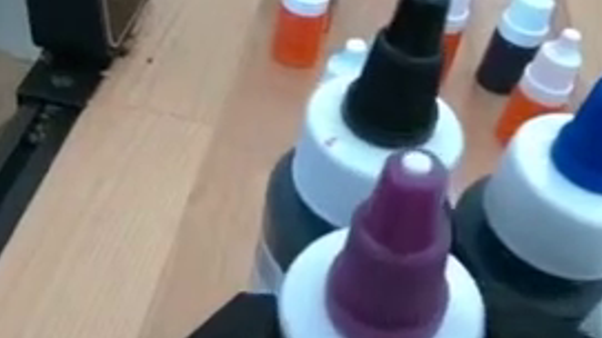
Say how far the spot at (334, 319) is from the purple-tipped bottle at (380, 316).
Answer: 0.7 cm
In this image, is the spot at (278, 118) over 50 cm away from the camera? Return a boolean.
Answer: False
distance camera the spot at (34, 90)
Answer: 24.5 cm
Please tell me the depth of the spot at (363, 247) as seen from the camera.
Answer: 8.2 cm
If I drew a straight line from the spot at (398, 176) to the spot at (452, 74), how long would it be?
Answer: 22.6 cm
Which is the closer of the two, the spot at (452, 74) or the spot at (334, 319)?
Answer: The spot at (334, 319)
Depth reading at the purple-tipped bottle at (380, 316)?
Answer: 8.4 cm
